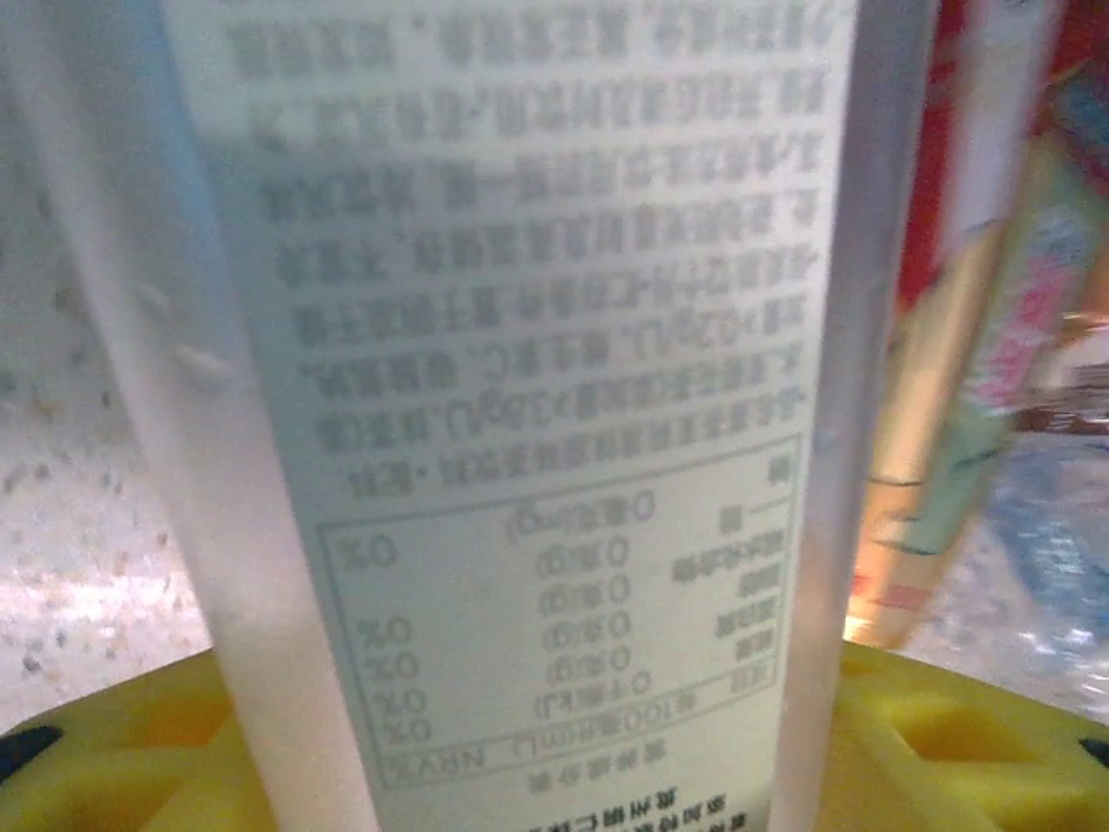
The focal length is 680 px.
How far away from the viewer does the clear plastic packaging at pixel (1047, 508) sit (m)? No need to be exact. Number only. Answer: 0.21
